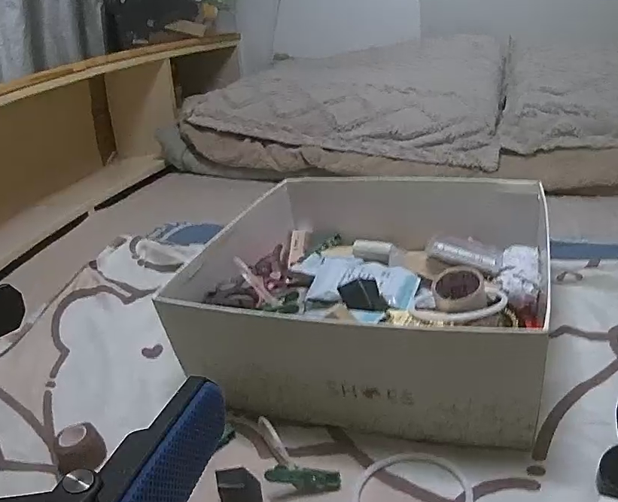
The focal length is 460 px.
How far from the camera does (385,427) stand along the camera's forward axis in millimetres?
328

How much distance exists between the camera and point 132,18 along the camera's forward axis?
1.163 m

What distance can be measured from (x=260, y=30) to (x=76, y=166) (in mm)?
655

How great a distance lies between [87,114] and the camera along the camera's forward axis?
1.128 meters

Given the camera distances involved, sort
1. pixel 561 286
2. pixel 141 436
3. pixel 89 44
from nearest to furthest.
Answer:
1. pixel 141 436
2. pixel 561 286
3. pixel 89 44

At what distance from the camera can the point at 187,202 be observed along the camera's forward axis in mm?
905

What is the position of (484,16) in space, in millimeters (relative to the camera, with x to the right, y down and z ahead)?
(417, -606, 1014)

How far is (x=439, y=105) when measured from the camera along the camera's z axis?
84.6cm

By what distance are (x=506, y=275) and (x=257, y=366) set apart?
0.229 m

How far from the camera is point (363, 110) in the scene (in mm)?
902

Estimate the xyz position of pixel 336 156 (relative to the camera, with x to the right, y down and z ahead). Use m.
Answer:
(0.051, -0.182, 0.894)

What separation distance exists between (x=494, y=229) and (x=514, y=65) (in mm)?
589

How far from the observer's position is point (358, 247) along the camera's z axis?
0.499 m

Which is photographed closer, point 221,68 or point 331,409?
point 331,409

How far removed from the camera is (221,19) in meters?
1.200

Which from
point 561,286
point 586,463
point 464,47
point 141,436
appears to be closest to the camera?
point 141,436

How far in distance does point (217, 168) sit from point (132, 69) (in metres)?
0.402

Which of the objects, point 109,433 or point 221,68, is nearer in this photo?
point 109,433

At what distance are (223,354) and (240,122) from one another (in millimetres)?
722

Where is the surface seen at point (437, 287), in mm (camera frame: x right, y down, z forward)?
(106, 30, 375)

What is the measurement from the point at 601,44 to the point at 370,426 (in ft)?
3.153

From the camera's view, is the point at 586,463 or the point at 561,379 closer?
the point at 586,463

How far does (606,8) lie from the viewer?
2.845 feet
